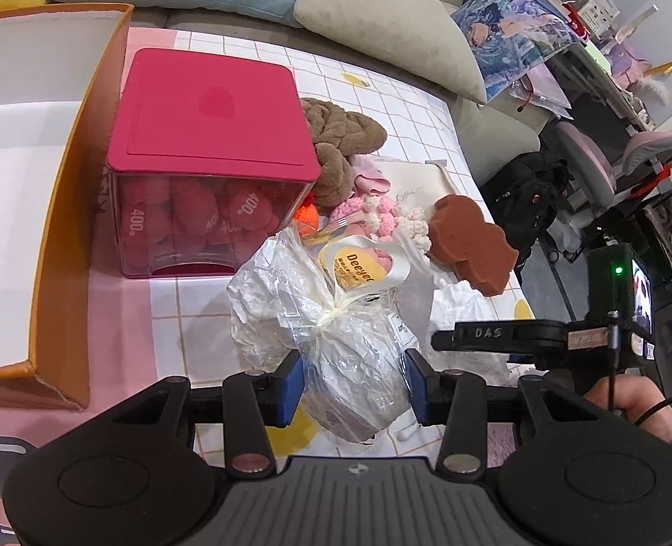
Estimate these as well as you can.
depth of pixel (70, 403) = 15 centimeters
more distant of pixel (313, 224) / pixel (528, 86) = Pixel (528, 86)
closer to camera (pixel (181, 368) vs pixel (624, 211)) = Pixel (181, 368)
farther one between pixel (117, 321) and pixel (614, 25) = Pixel (614, 25)
